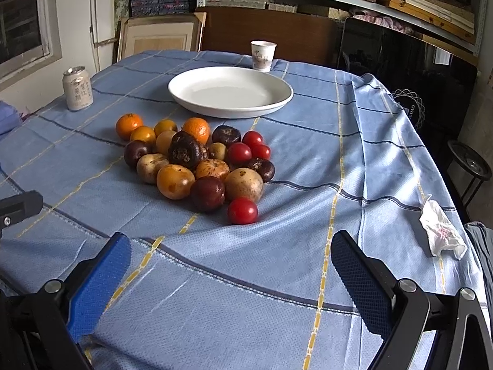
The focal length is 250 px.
Which of the paper cup located at (x=263, y=51) or the red tomato located at (x=243, y=212) would a ball rolled straight from the camera at constant speed take longer to hit, if aimed at each in turn? Answer in JSON.
Answer:
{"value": "the paper cup"}
If this were one lens of a stereo pair, which would show the smaller disparity between left and right images: the paper cup located at (x=263, y=51) or the red tomato located at (x=243, y=212)? Answer in JSON.
Answer:
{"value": "the paper cup"}
